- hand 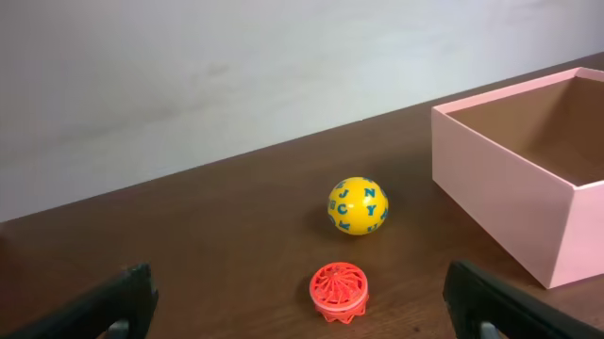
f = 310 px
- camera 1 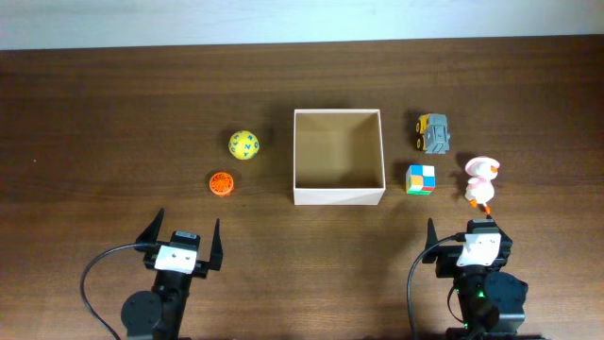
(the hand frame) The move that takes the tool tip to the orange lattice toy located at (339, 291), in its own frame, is 3.1 cm right, 14.0 cm down and 12.2 cm forward.
